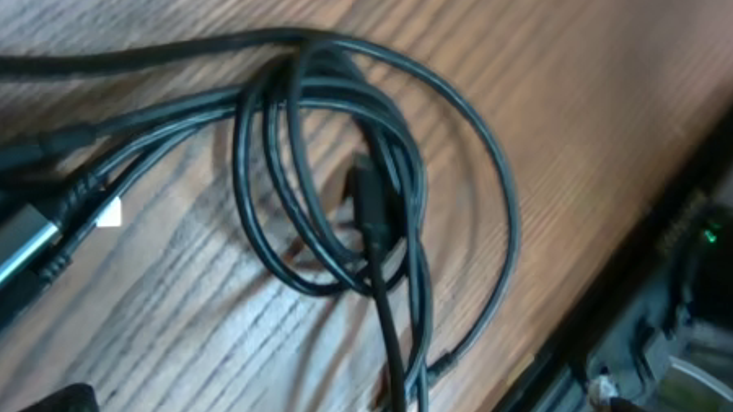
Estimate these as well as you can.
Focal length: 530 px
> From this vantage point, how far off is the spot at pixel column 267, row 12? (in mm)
166 millimeters
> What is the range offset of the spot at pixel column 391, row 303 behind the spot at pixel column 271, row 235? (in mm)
36 millimeters
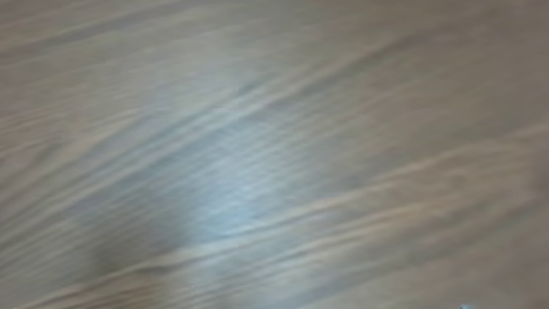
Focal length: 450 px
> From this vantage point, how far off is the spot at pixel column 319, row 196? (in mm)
410 millimeters
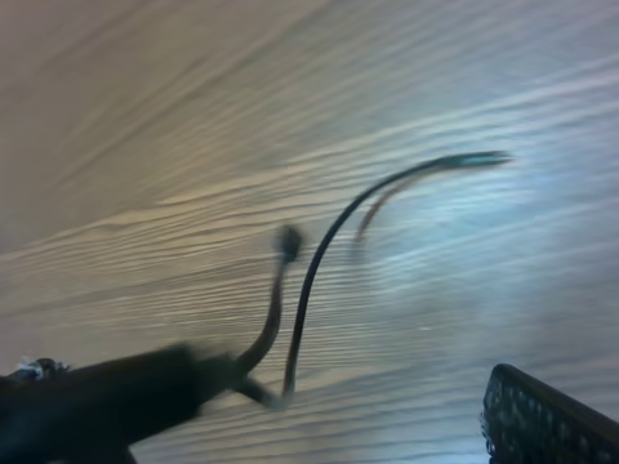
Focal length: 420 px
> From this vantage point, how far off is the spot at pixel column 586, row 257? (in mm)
252 millimeters
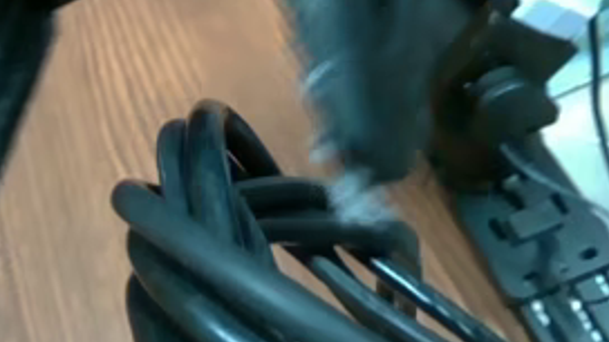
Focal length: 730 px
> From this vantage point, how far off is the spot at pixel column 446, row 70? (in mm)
343 millimeters
